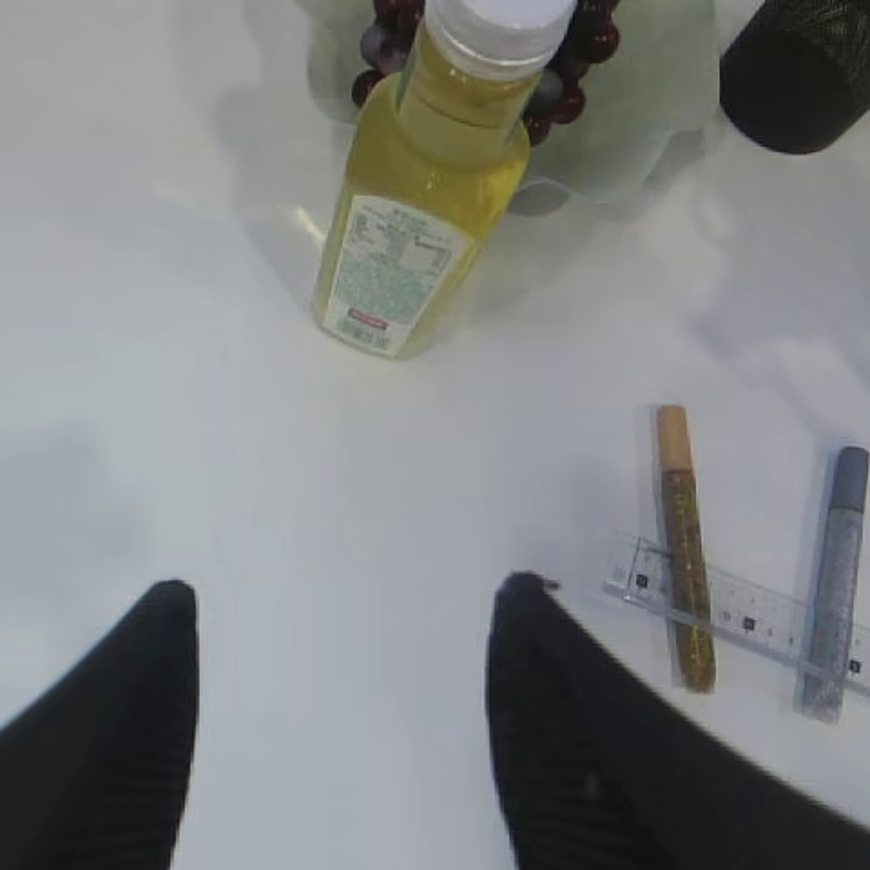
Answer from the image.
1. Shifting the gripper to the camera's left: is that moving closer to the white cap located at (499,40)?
no
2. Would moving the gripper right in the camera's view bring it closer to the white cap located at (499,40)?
yes
